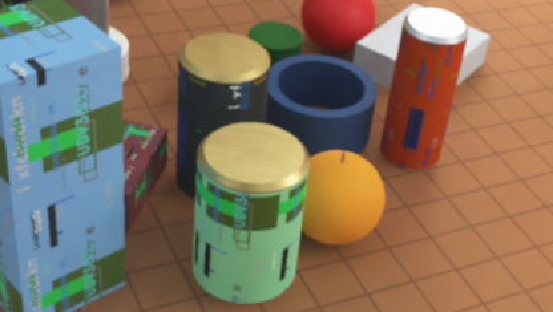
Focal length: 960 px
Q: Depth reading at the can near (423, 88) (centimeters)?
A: 76.1
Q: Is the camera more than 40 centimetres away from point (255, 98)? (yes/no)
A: Yes
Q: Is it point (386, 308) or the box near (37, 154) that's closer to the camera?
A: box near (37, 154)
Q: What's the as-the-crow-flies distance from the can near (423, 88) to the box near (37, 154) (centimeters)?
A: 32.2
